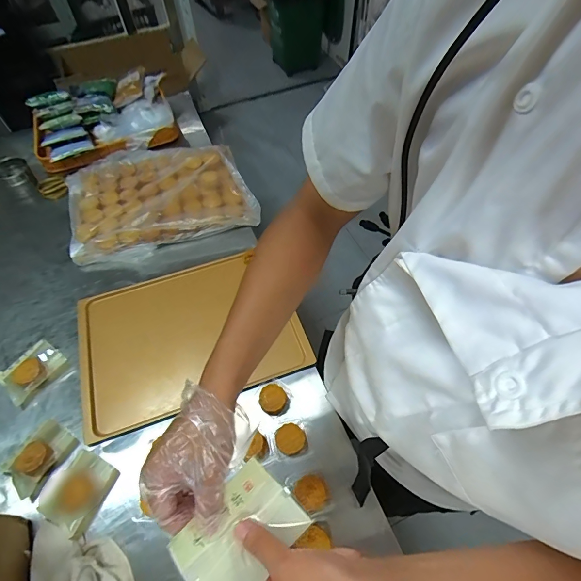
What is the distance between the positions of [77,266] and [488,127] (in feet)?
2.899

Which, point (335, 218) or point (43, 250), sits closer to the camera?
point (335, 218)

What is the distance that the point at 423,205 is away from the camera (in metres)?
0.251

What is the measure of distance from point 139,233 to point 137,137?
354mm

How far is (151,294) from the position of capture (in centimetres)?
80.4

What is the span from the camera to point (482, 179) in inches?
8.76

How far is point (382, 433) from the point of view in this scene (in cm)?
38.3

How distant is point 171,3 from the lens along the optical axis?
2111mm

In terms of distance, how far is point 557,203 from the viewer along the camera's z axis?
7.42 inches

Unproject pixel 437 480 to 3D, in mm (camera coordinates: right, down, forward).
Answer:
(136, 176, 338)

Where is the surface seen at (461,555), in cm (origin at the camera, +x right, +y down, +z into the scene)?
(14.2, 21.9, 30.2)

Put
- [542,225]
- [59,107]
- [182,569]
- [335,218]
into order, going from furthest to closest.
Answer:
[59,107], [335,218], [182,569], [542,225]

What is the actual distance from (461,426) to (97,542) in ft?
1.872

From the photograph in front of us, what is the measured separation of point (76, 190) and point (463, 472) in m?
1.040

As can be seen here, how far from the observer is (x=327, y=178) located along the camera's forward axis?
1.201 ft

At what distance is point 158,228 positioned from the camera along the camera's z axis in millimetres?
847

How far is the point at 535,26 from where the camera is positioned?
0.180 metres

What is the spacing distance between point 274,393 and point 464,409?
1.316ft

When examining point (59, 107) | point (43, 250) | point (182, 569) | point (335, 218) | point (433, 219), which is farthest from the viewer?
point (59, 107)

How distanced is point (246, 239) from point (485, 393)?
812 mm

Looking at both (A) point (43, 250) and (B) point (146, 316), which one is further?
(A) point (43, 250)

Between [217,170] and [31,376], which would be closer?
[31,376]

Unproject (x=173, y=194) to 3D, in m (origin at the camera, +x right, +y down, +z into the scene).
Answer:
(-0.290, -0.238, 0.910)
